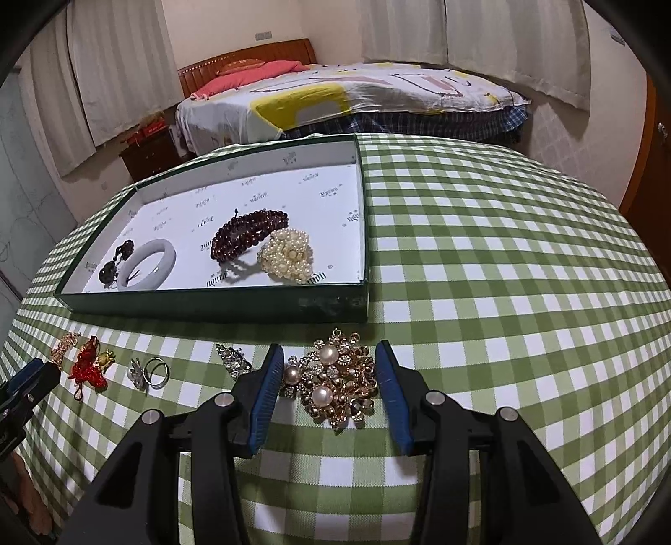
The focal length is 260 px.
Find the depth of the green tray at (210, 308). The distance from the camera to the green tray at (210, 308) is 13.8 cm.
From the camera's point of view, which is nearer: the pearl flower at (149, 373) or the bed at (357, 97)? The pearl flower at (149, 373) and the bed at (357, 97) differ in depth, and the closer of them is the pearl flower.
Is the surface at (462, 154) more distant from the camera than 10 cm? Yes
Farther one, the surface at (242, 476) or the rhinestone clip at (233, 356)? In this photo, of the surface at (242, 476) and the rhinestone clip at (233, 356), the more distant one is the rhinestone clip at (233, 356).
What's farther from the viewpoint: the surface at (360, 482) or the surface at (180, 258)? For the surface at (360, 482) versus the surface at (180, 258), the deeper object is the surface at (180, 258).
